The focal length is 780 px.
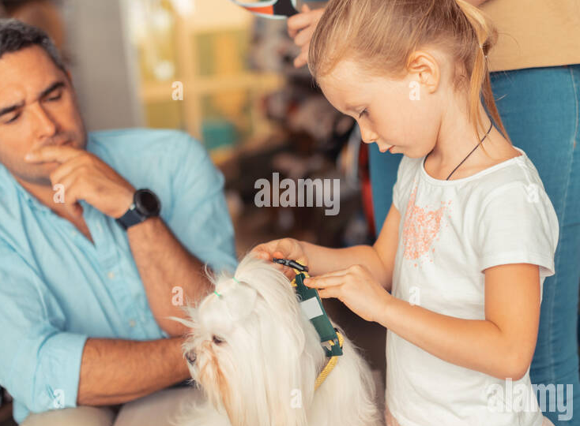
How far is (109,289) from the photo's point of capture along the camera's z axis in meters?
2.00

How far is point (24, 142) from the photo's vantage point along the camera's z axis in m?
1.93

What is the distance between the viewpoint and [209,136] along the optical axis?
7832mm

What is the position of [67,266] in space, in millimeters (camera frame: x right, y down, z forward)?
(-563, 135, 1984)

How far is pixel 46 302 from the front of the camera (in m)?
1.90

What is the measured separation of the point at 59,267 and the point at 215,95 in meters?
6.02

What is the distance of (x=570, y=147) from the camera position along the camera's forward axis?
1.52 m

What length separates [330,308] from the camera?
154cm

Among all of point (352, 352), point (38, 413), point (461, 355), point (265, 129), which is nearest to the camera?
point (461, 355)

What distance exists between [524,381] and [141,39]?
6.21 metres

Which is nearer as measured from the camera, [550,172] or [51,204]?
[550,172]

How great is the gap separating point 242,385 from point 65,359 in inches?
24.2

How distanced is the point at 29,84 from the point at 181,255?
56cm

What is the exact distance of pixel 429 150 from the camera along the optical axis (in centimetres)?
133

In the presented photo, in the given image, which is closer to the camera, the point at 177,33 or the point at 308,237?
the point at 308,237

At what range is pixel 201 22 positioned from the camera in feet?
25.2

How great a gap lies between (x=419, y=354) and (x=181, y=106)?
655 cm

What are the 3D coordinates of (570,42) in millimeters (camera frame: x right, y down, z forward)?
(533, -324, 1492)

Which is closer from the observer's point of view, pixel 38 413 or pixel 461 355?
pixel 461 355

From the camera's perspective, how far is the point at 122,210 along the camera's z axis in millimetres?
1834

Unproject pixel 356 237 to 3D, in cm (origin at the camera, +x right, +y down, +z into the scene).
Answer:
(39, 15, 460)

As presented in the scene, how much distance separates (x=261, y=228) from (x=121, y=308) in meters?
4.34

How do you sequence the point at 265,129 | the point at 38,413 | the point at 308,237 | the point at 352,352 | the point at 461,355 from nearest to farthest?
the point at 461,355, the point at 352,352, the point at 38,413, the point at 308,237, the point at 265,129
